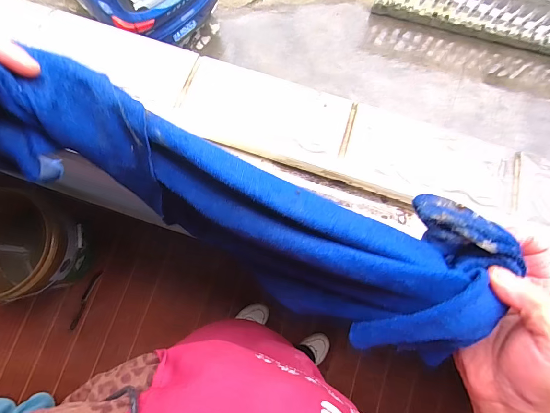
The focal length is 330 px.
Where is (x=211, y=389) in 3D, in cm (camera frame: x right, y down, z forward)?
(-4.6, 13.1, 23.1)

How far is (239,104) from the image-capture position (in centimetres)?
40.4

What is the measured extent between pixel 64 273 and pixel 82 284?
20.1 cm

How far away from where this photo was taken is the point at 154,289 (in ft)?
3.91

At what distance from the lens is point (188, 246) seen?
3.937 ft

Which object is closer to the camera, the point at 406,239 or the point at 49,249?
the point at 406,239

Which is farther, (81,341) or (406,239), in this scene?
(81,341)

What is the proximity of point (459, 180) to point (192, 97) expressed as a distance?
329mm

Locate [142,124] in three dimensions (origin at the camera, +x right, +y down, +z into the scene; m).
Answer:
(-0.091, -0.056, 0.217)

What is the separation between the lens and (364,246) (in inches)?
8.78

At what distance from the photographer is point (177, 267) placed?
1.20 metres

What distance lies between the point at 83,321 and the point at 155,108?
110.8 centimetres

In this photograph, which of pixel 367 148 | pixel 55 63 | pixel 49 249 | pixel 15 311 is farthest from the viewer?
pixel 15 311

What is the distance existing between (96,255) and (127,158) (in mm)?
1128

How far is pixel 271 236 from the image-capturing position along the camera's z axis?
0.789 ft

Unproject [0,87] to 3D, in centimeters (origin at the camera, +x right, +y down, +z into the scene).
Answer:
(-15.4, -6.7, 17.1)

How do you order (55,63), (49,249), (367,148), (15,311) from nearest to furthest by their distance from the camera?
(55,63) → (367,148) → (49,249) → (15,311)

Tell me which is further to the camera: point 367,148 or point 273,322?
point 273,322

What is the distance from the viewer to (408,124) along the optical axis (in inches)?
16.31

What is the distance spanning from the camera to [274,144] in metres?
0.39

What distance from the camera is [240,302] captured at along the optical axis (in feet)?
3.93

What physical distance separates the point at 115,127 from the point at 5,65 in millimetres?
66

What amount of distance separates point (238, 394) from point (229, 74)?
1.155ft
